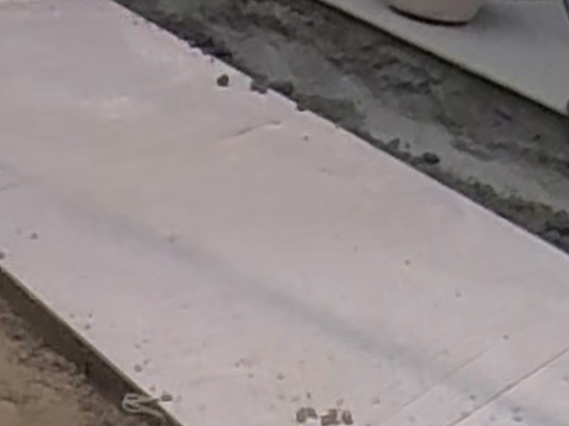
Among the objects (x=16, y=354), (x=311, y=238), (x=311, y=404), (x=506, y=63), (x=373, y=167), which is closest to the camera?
(x=311, y=404)

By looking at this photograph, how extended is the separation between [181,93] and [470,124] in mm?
447

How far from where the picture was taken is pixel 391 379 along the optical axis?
92.5cm

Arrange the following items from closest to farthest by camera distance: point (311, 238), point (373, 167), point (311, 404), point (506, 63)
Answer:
point (311, 404), point (311, 238), point (373, 167), point (506, 63)

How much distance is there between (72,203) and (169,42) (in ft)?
1.880

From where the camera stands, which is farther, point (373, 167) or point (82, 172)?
point (373, 167)

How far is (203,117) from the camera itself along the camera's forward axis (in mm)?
1386

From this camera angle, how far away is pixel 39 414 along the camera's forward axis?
0.905m

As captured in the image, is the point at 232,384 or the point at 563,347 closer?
the point at 232,384

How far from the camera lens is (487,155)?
147.7 cm

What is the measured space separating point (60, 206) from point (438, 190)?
0.495 meters

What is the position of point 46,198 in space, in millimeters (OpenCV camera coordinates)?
(-274, -15, 1135)

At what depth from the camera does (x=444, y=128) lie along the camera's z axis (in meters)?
1.512

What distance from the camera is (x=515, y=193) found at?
143.0 centimetres

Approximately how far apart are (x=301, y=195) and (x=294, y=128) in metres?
0.195

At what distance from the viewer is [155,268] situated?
103.6 centimetres

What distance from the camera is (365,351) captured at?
96.6cm

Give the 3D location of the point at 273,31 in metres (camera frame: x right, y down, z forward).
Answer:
(-0.017, -0.319, 1.715)

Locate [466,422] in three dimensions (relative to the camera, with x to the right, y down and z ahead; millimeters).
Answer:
(174, 201, 885)

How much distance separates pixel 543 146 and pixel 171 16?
797 millimetres

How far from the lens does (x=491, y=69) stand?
1.481 meters

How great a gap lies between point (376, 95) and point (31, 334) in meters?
0.788
